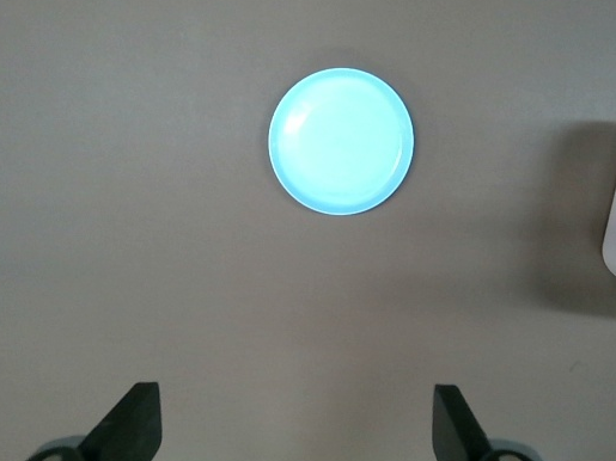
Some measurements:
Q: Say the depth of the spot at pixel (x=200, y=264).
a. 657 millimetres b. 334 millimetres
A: a. 657 millimetres
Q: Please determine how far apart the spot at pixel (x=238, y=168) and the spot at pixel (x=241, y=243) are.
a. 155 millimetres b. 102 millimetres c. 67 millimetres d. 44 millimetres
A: b. 102 millimetres
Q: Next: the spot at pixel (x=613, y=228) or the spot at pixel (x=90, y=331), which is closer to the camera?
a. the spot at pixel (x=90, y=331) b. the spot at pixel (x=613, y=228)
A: b. the spot at pixel (x=613, y=228)
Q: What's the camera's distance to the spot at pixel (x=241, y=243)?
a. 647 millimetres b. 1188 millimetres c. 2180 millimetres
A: a. 647 millimetres
